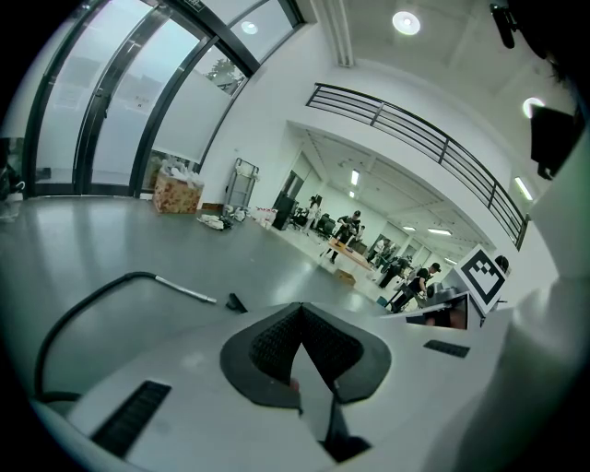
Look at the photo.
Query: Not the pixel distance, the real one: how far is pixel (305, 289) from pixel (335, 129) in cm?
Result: 279 cm.
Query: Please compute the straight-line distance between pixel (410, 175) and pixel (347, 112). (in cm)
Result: 177 cm.
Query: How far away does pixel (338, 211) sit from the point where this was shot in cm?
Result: 642 cm.
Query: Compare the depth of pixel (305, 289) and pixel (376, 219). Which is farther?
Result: Pixel (376, 219).
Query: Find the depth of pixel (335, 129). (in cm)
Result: 220 cm.
